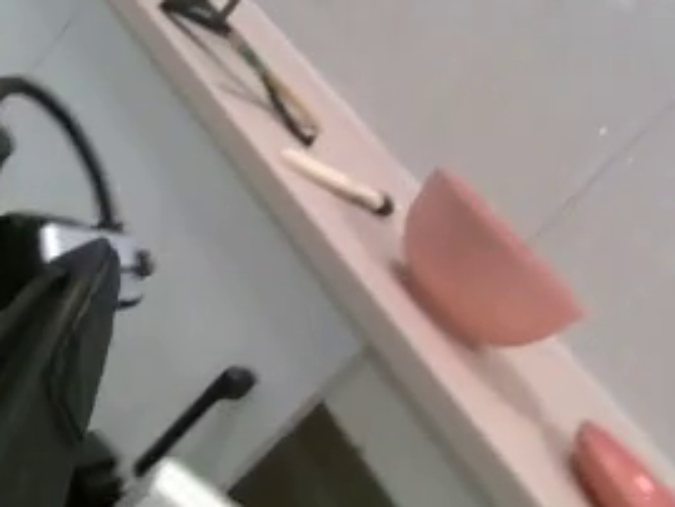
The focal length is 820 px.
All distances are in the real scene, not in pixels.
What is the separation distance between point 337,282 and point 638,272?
626 mm

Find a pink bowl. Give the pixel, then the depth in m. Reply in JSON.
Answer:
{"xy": [485, 267], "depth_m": 0.509}

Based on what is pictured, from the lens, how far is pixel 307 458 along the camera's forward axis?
1.562 feet

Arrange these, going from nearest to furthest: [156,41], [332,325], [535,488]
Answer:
1. [535,488]
2. [332,325]
3. [156,41]

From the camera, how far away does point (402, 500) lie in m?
0.44

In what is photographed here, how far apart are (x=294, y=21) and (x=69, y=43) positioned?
72.5cm

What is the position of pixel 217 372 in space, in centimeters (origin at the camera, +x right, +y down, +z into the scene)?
(-7.7, 7.6, 52.3)

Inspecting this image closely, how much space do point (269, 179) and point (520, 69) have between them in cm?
70.3

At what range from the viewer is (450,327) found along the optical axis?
55.0 cm

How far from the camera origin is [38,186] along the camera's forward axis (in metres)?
0.65

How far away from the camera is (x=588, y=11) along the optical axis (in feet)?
3.58

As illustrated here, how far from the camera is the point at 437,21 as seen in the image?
1.21 m

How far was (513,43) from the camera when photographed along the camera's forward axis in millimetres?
1137

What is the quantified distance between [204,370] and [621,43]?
0.78 metres

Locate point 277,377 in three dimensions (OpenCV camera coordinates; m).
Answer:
(-0.037, 0.076, 0.497)

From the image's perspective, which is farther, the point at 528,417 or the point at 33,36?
the point at 33,36

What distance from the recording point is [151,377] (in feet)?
1.80

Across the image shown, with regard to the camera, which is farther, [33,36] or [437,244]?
[33,36]
